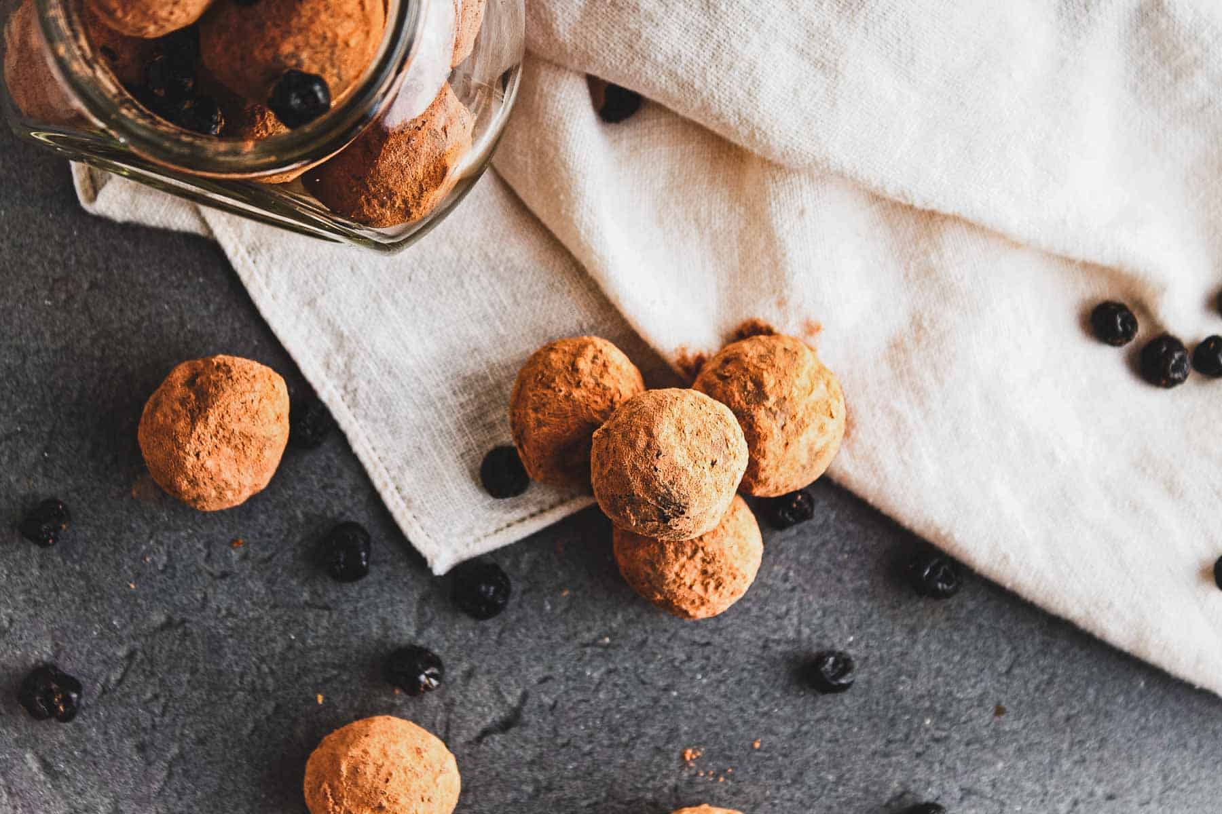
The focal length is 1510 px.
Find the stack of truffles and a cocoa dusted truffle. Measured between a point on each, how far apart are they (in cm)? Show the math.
Stack of truffles: at (681, 454), depth: about 25.9 cm
Cocoa dusted truffle: at (397, 166), depth: about 24.8 cm
Offset in the image plane: about 6.7 cm
Depth offset = 25.9 - 24.8 = 1.1 cm
Distance = sqrt(offset in the image plane^2 + depth offset^2) = sqrt(6.7^2 + 1.1^2) = 6.8 cm
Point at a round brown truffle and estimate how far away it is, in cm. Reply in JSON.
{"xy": [779, 409], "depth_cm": 27.7}
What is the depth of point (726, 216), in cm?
30.2
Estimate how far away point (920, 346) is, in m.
0.303
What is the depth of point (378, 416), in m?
0.301
